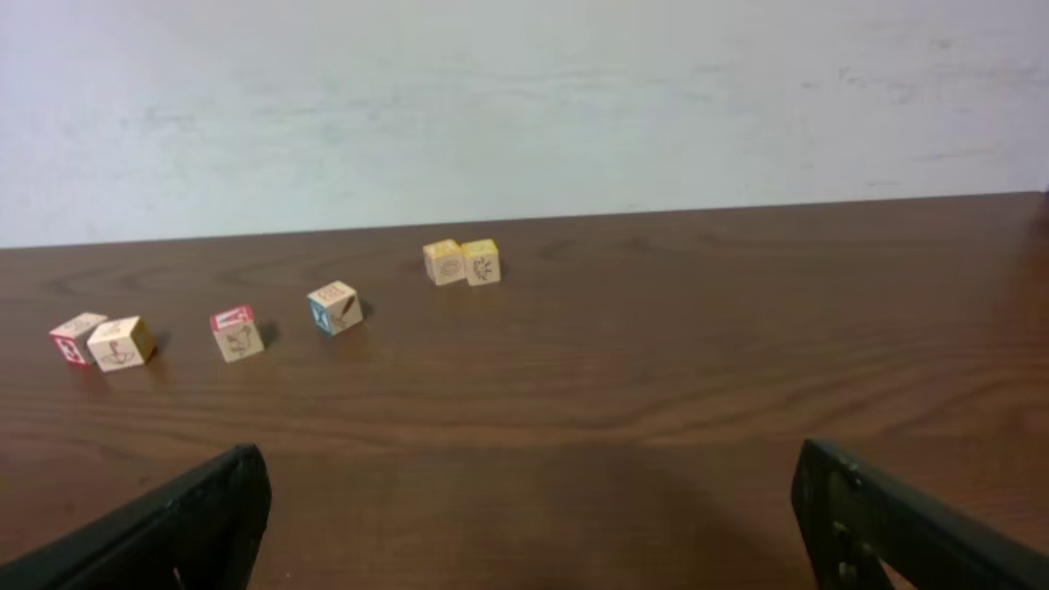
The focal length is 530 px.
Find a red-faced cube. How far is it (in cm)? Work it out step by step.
Location: (71, 335)
Opposite edges: (68, 360), (82, 313)
Size in the image = sqrt((82 - 68)^2 + (360 - 313)^2) = 49 px
Real size: about 3.8 cm
Distance from the camera = focal length * real size / size in the image = 530 * 3.8 / 49 = 41.1 cm
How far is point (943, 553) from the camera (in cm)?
6.2
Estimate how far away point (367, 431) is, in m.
0.339
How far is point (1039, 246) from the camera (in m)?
0.473
